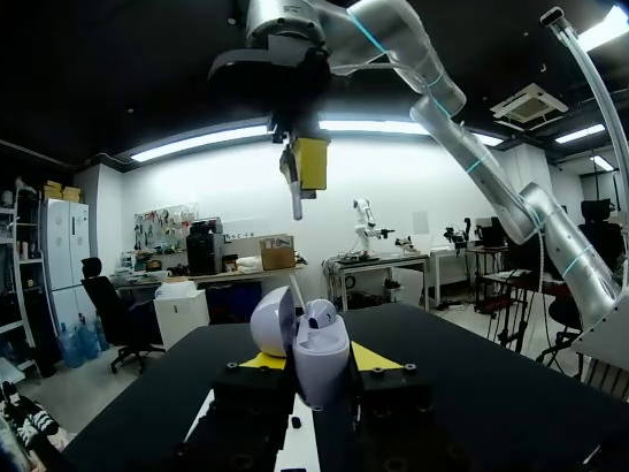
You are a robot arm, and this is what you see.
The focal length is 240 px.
**In this picture, how far from the camera is point 371,250 (m)? No need to be exact. Leave out the unit.**
2.9

**In this picture, how far from the camera is point 247,311 (m)? No need to be exact. Leave out the unit.**
2.7

**In this picture, how far from the camera is point 217,332 (m)? No need to be exact. Leave out the unit.**
0.6

**In this picture, how far from the camera is point 254,350 (m)? No need to be exact. Leave out the unit.**
0.5

**In this picture, how far from the camera is point 491,78 (m)? No need to be exact. Leave out the unit.**
2.3

